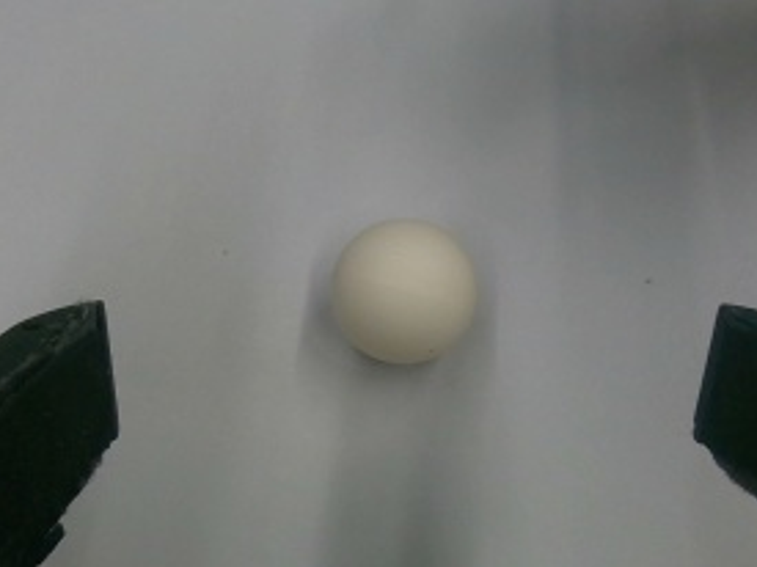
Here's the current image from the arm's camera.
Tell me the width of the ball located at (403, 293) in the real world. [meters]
0.04 meters
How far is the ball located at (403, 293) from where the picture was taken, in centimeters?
15 centimeters
